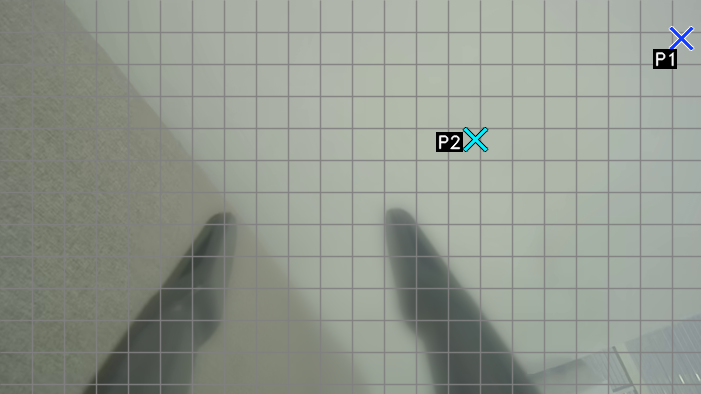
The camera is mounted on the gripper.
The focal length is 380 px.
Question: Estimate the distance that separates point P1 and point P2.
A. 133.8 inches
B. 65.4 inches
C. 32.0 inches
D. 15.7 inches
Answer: D

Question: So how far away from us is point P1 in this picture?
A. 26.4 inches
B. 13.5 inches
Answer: A

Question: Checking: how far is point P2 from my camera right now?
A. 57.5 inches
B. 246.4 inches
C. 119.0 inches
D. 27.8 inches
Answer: D

